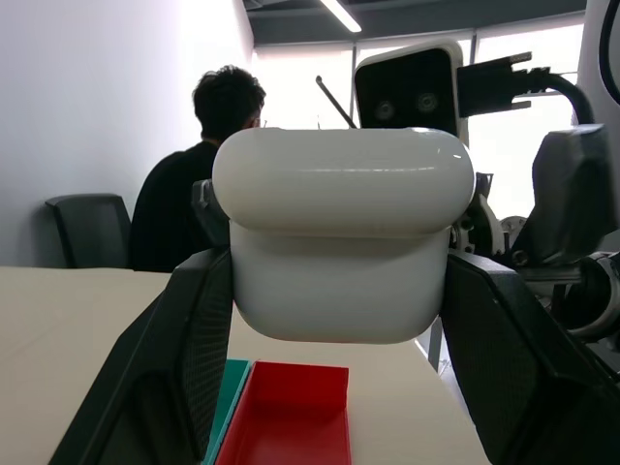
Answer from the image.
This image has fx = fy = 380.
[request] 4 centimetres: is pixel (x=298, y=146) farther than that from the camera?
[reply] Yes.
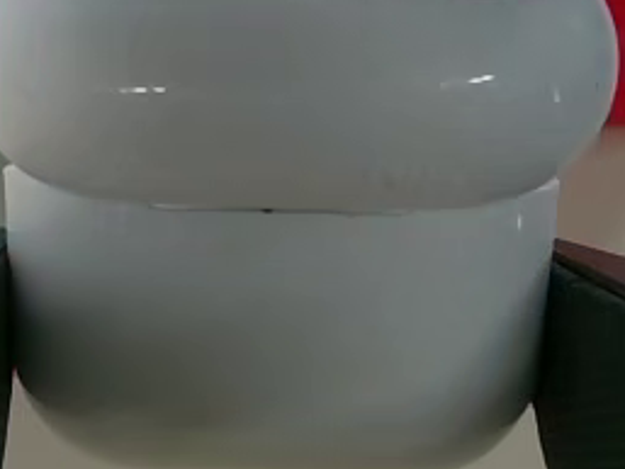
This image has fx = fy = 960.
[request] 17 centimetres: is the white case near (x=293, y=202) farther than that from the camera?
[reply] No.
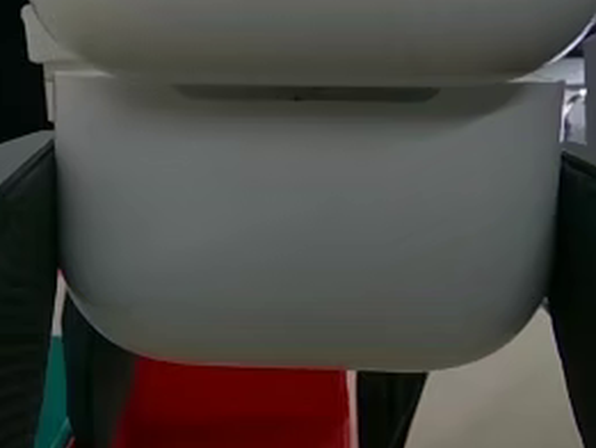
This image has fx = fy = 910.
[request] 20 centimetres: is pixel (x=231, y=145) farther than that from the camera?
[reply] No.
